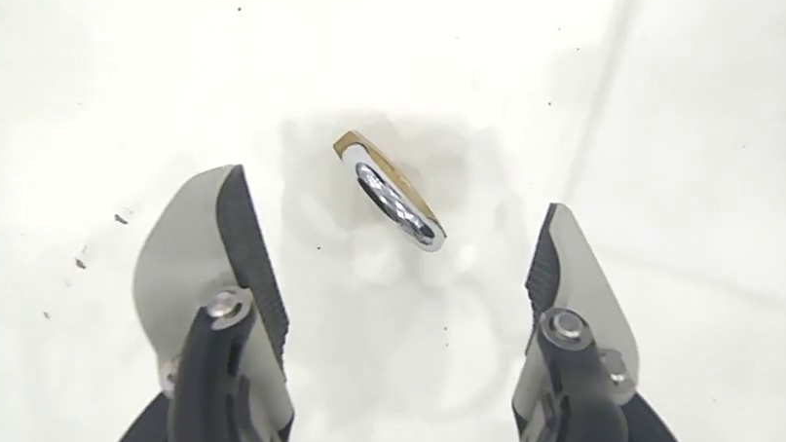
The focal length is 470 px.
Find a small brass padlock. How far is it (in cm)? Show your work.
Position in the image: (387, 189)
Edge pixels: (342, 136), (441, 246)
Size in pixels = √((441 - 342)² + (246 - 136)²) = 148 px
Physical size ≈ 4.7 cm
Distance from the camera = focal length · physical size / size in pixels = 470 · 4.7 / 148 = 14.9 cm
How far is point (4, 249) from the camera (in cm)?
17.0
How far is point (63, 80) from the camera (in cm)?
16.1
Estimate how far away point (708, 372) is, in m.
0.198
